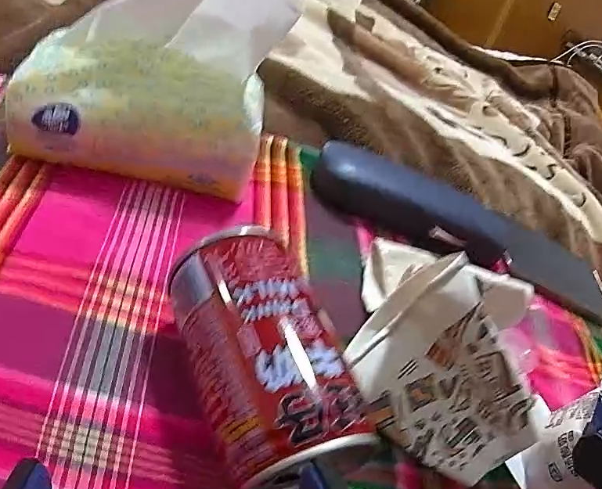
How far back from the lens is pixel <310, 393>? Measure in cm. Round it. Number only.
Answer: 14
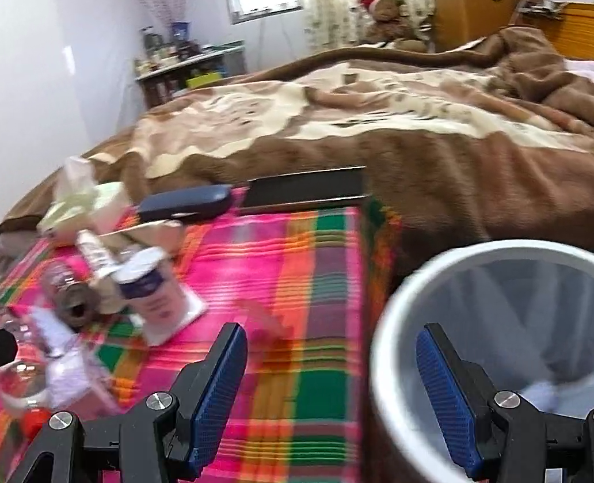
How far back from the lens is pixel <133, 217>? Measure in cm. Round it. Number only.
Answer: 49
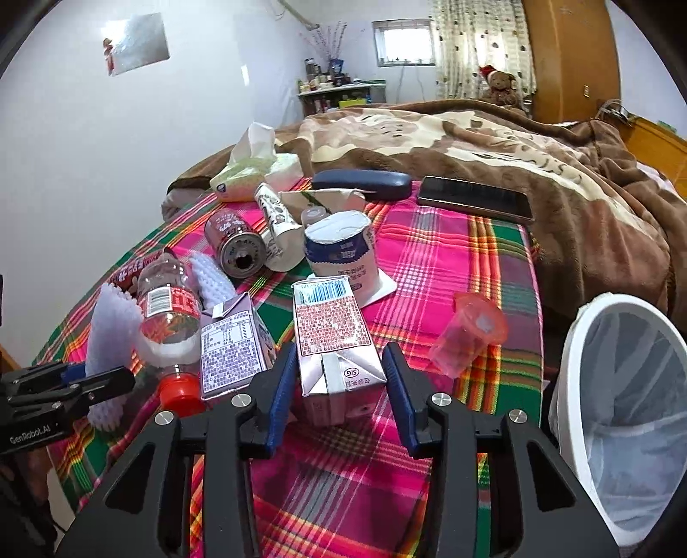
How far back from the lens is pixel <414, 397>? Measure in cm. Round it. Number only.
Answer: 8
